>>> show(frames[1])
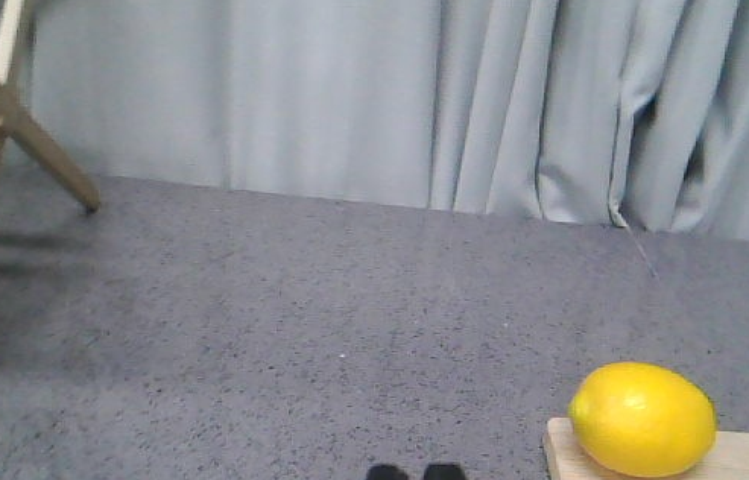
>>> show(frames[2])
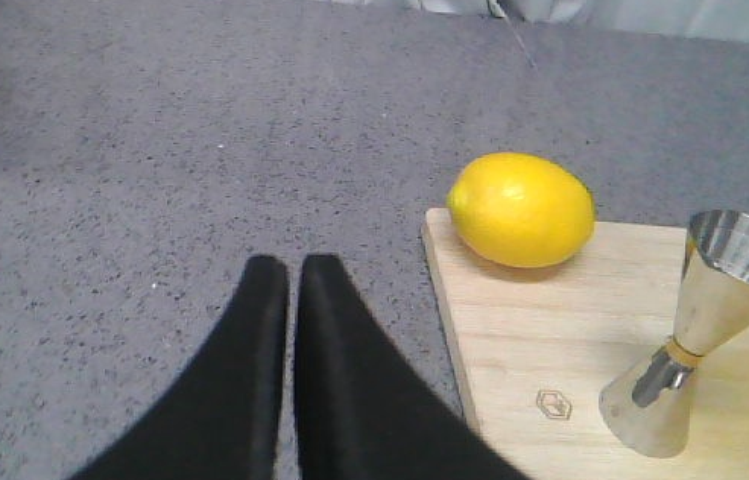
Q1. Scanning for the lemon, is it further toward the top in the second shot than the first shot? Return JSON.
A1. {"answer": "yes"}

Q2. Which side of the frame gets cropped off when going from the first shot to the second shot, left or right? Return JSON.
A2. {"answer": "left"}

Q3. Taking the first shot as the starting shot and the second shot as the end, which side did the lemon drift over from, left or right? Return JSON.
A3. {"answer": "right"}

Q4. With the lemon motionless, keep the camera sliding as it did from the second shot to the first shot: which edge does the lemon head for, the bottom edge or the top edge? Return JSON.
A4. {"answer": "the bottom edge"}

